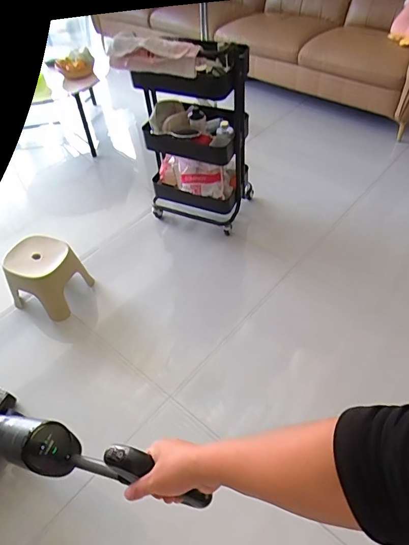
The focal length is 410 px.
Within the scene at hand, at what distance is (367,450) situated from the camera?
0.30 meters

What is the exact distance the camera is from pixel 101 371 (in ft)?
5.15

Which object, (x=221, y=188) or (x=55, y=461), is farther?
(x=221, y=188)

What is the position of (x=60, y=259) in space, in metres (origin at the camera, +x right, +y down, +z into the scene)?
(-0.598, -0.056, 1.689)

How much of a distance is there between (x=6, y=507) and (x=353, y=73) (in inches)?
112.71

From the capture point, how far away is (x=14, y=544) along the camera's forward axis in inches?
65.55

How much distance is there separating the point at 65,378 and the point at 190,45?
1284 millimetres

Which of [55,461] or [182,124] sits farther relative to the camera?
[182,124]

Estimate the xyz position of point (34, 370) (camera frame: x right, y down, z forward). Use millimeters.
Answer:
(-879, 510, 2110)

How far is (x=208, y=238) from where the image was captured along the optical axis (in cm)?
218.2

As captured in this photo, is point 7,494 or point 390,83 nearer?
point 7,494

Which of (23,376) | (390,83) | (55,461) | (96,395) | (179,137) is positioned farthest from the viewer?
(390,83)

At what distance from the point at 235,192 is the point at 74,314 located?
95.2cm

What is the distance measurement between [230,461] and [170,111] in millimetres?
1766

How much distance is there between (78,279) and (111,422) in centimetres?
62.8

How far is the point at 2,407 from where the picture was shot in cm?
140.3

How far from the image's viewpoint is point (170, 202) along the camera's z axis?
205.5 cm

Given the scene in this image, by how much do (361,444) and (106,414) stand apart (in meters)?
1.42

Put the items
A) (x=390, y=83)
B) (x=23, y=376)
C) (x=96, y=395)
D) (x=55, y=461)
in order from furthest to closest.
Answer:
(x=390, y=83) → (x=23, y=376) → (x=96, y=395) → (x=55, y=461)

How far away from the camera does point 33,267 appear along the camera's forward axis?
1.68 meters

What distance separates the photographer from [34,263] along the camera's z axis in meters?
1.69

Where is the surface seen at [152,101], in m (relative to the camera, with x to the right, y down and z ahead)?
(-0.238, -0.787, 1.879)

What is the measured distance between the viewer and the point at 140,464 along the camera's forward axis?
523 mm
